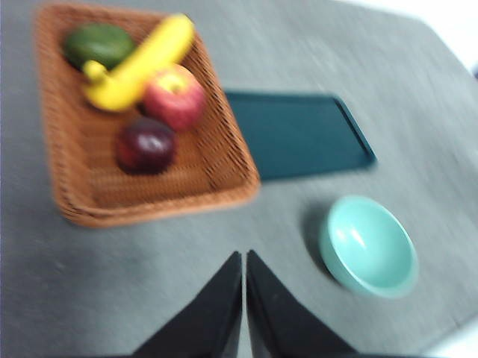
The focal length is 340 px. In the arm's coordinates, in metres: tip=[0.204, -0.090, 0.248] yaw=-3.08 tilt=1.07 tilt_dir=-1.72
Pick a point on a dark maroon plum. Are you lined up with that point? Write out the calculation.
Dark maroon plum: pixel (146, 145)
Spot straight below the gripper: below the picture
Error right in the picture ≈ -0.049 m
Error up in the picture ≈ 0.180 m
Picture right, in the arm's axes = (cos(yaw), sin(yaw)) = (cos(-3.08), sin(-3.08)) = (-0.998, -0.062)
Picture up, in the arm's axes = (-sin(yaw), cos(yaw)) = (0.062, -0.998)
Move = error right × picture right + error up × picture up = -0.049 × (-0.998, -0.062) + 0.180 × (0.062, -0.998) = (0.060, -0.177) m
Goal = tip + move = (0.204, -0.090) + (0.060, -0.177) = (0.264, -0.267) m
Distance to move = √(0.060² + (-0.177)²) = 0.187 m
Lined up (within 0.02 m)? 0.187 ≥ 0.02, so no
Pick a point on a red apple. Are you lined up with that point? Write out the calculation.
Red apple: pixel (175, 98)
Spot straight below the gripper: below the picture
Error right in the picture ≈ -0.030 m
Error up in the picture ≈ 0.248 m
Picture right, in the arm's axes = (cos(yaw), sin(yaw)) = (cos(-3.08), sin(-3.08)) = (-0.998, -0.062)
Picture up, in the arm's axes = (-sin(yaw), cos(yaw)) = (0.062, -0.998)
Move = error right × picture right + error up × picture up = -0.030 × (-0.998, -0.062) + 0.248 × (0.062, -0.998) = (0.045, -0.246) m
Goal = tip + move = (0.204, -0.090) + (0.045, -0.246) = (0.249, -0.336) m
Distance to move = √(0.045² + (-0.246)²) = 0.250 m
Lined up (within 0.02 m)? 0.250 ≥ 0.02, so no
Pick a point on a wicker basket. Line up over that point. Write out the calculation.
Wicker basket: pixel (81, 179)
Spot straight below the gripper: below the picture
Error right in the picture ≈ -0.100 m
Error up in the picture ≈ 0.153 m
Picture right, in the arm's axes = (cos(yaw), sin(yaw)) = (cos(-3.08), sin(-3.08)) = (-0.998, -0.062)
Picture up, in the arm's axes = (-sin(yaw), cos(yaw)) = (0.062, -0.998)
Move = error right × picture right + error up × picture up = -0.100 × (-0.998, -0.062) + 0.153 × (0.062, -0.998) = (0.109, -0.146) m
Goal = tip + move = (0.204, -0.090) + (0.109, -0.146) = (0.313, -0.236) m
Distance to move = √(0.109² + (-0.146)²) = 0.182 m
Lined up before the move (within 0.02 m)? 0.182 ≥ 0.02, so no
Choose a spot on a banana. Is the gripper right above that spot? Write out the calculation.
Banana: pixel (137, 64)
Spot straight below the gripper: below the picture
Error right in the picture ≈ -0.079 m
Error up in the picture ≈ 0.301 m
Picture right, in the arm's axes = (cos(yaw), sin(yaw)) = (cos(-3.08), sin(-3.08)) = (-0.998, -0.062)
Picture up, in the arm's axes = (-sin(yaw), cos(yaw)) = (0.062, -0.998)
Move = error right × picture right + error up × picture up = -0.079 × (-0.998, -0.062) + 0.301 × (0.062, -0.998) = (0.098, -0.295) m
Goal = tip + move = (0.204, -0.090) + (0.098, -0.295) = (0.302, -0.385) m
Distance to move = √(0.098² + (-0.295)²) = 0.311 m
Lined up (within 0.02 m)? 0.311 ≥ 0.02, so no
